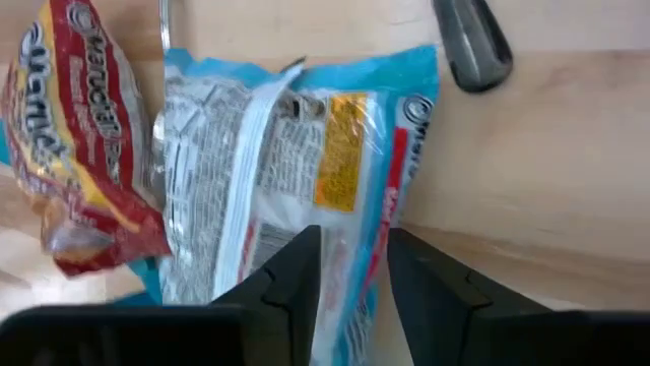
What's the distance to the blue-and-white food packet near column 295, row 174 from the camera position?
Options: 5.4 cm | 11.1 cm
11.1 cm
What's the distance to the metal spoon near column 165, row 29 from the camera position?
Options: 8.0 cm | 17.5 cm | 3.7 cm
17.5 cm
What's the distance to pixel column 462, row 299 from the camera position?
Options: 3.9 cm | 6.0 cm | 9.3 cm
6.0 cm
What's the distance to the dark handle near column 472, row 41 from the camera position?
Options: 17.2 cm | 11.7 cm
11.7 cm
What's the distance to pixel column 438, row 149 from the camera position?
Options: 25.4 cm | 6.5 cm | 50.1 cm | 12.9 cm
12.9 cm
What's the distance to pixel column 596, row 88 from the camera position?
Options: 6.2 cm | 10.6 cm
10.6 cm
